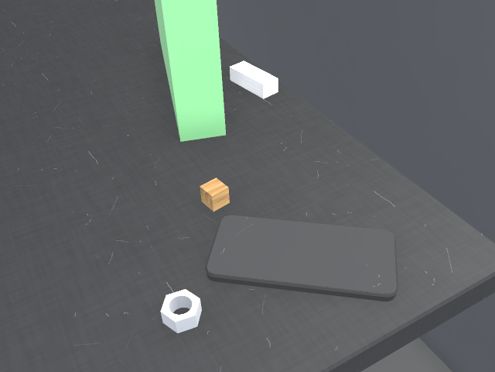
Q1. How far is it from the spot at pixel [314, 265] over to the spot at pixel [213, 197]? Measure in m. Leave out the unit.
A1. 0.112

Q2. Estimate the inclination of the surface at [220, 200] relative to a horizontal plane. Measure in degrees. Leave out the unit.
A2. 90

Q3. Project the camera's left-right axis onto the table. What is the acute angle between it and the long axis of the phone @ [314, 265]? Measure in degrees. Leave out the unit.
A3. 10

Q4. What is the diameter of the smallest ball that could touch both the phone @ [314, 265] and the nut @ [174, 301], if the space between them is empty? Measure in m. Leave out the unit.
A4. 0.025

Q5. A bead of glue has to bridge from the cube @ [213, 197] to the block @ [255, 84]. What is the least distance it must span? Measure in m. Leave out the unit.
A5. 0.177

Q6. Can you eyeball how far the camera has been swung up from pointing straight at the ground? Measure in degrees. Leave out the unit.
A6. 51

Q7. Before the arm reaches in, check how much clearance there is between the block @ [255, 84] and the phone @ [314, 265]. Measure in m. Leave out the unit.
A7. 0.211

